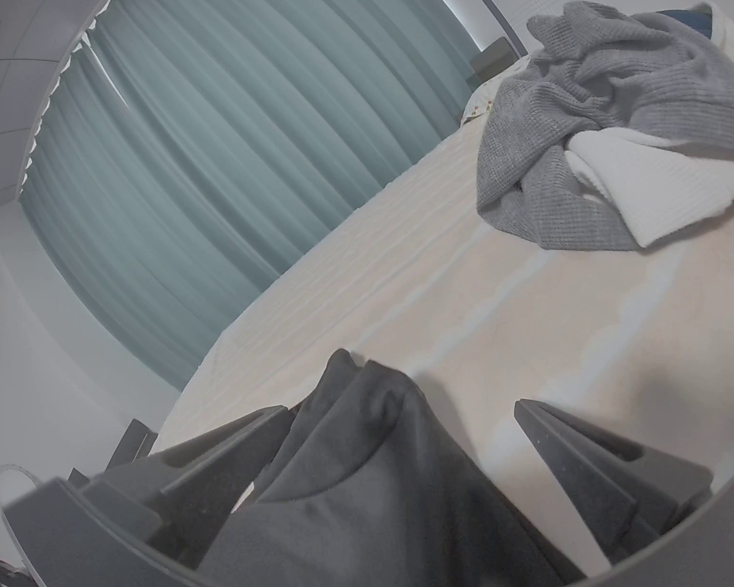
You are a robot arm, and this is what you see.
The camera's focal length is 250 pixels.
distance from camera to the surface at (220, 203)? 124.3cm
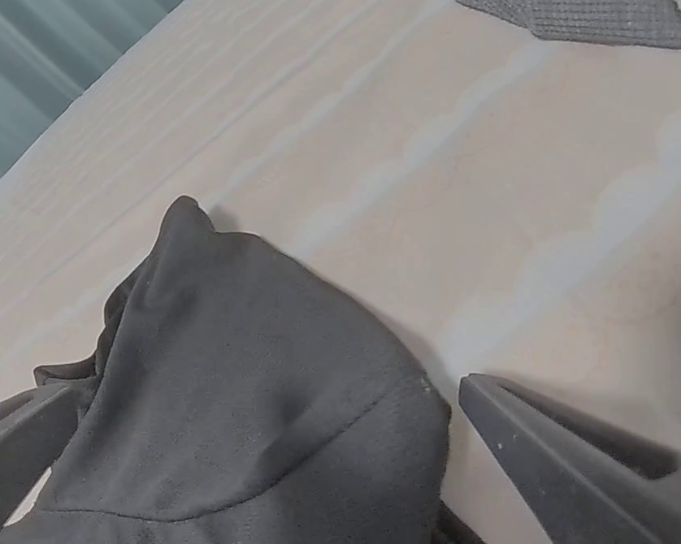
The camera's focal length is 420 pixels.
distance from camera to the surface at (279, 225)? 18.5cm
